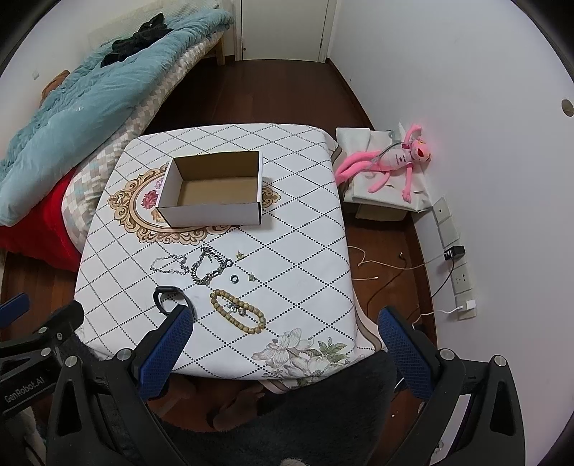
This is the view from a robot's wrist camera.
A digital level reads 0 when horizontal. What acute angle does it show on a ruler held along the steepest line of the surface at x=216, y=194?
1°
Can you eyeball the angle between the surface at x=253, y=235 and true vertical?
90°
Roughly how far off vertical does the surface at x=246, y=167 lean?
4°
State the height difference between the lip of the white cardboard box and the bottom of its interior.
66 mm
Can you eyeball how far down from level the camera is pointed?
63°
